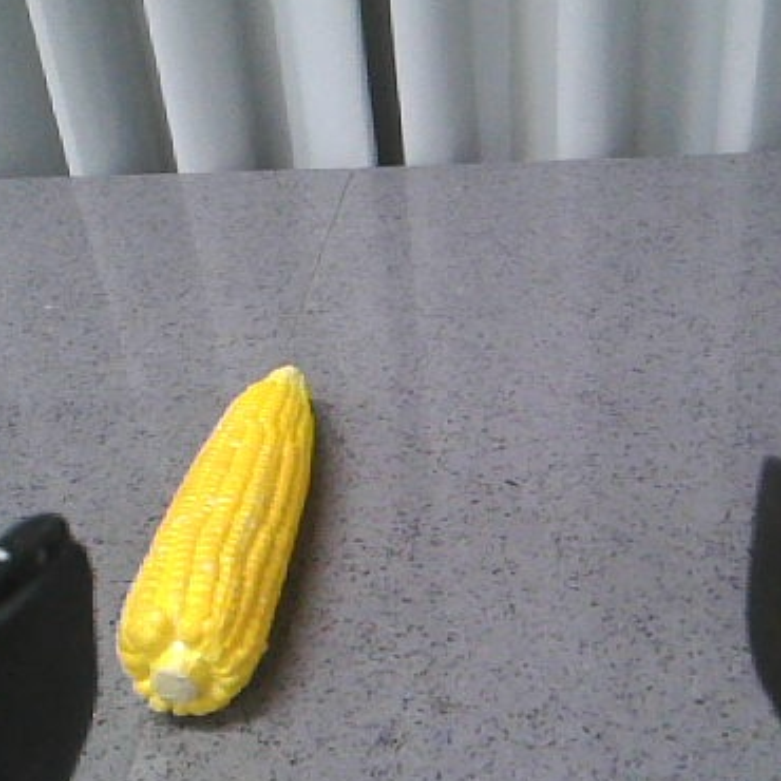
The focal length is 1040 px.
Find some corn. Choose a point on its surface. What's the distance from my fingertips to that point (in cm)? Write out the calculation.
Where the fingertips would meet: pixel (433, 581), depth: about 11.7 cm
Corn: pixel (205, 594), depth: about 34.4 cm
Ahead = object depth - fingertip depth = 34.4 - 11.7 = 22.7 cm
Right of the fingertips: about -6.9 cm
Down from the fingertips: about 6.6 cm
Distance = sqrt(ahead^2 + right^2 + down^2) = sqrt(22.7^2 + (-6.9)^2 + 6.6^2) = 24.6 cm
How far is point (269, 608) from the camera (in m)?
0.366
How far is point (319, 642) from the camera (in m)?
0.381
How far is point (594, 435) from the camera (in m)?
0.475
